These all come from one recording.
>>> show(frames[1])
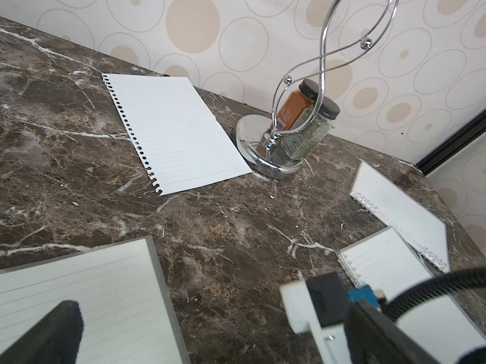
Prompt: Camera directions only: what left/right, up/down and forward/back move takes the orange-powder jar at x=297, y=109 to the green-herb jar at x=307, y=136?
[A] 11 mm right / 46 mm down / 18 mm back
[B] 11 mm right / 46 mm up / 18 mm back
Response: A

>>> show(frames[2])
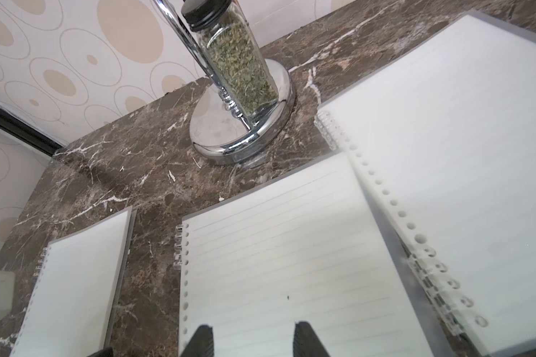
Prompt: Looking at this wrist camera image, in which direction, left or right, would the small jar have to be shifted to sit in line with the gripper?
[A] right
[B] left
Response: A

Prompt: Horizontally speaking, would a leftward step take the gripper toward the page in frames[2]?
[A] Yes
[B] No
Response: B

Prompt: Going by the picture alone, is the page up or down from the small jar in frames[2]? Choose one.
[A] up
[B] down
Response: B

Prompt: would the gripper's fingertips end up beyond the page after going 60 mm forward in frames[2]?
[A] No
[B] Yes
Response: A

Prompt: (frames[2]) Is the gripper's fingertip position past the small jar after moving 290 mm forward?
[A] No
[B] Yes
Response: B

